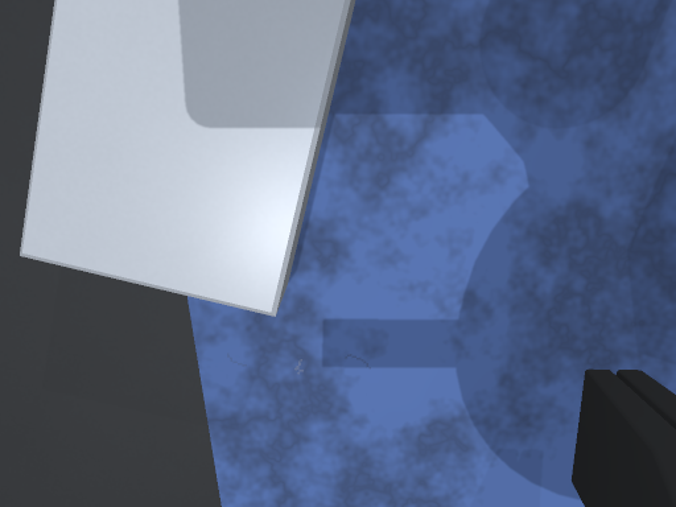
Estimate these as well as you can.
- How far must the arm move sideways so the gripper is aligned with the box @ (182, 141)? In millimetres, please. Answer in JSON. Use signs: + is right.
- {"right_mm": -72}
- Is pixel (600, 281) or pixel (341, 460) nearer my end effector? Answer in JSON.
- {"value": "pixel (600, 281)"}
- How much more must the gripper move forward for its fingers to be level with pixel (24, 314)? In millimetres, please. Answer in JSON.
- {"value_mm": 16}
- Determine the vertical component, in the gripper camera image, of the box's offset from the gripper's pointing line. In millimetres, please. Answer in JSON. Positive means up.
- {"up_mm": 51}
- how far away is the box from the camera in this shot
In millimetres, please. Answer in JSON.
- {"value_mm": 79}
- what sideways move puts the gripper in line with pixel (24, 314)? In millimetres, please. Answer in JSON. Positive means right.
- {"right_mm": -115}
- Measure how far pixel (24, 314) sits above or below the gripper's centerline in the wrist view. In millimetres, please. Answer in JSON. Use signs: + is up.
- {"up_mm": 15}
